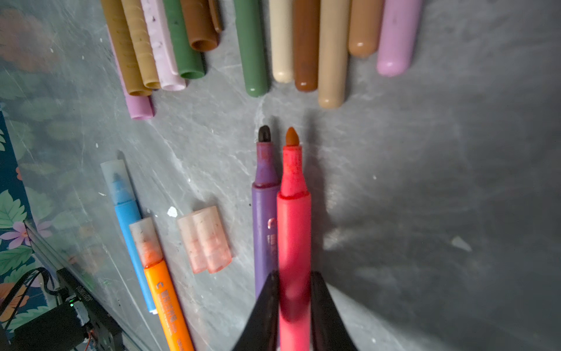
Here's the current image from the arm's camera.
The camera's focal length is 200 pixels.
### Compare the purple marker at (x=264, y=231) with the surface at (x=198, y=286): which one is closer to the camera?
purple marker at (x=264, y=231)

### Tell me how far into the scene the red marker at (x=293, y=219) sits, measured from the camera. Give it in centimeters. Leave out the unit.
8.1

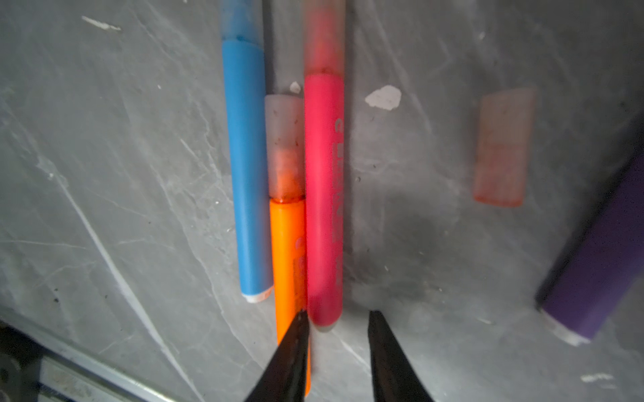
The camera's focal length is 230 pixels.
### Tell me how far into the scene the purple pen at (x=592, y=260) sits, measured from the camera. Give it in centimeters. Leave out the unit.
8.1

